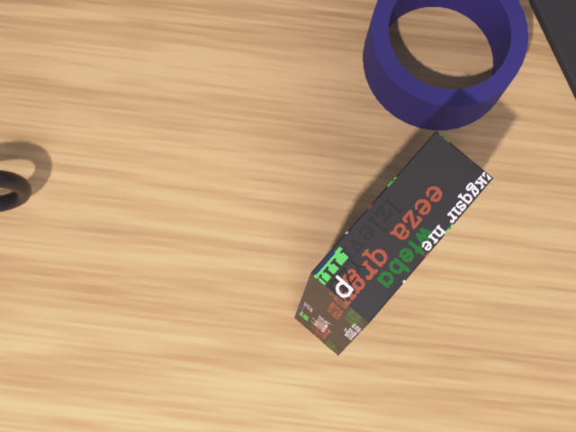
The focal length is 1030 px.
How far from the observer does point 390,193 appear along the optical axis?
1.602 ft

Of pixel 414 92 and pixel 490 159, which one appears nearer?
pixel 414 92

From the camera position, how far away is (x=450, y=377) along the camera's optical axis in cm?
63.4

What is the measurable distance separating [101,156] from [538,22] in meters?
0.30

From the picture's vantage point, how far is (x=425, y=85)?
0.62 metres

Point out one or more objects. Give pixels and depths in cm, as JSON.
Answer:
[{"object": "box", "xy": [389, 242], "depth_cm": 48.3}]

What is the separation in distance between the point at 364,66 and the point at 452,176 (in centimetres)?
19.8

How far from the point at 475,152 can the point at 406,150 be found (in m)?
0.04

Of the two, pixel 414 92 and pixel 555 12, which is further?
pixel 555 12

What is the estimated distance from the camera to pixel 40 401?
62.0 centimetres

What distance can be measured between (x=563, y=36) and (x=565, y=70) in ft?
0.07

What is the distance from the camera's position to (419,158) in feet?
1.62

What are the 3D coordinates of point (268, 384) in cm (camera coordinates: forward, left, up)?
(62.8, 1.2, -10.3)

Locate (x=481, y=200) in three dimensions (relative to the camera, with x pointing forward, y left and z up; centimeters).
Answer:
(66.0, -12.4, 1.0)

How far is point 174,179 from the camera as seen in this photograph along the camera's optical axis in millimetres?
655

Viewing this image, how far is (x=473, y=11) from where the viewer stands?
2.216ft

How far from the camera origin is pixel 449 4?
26.84 inches
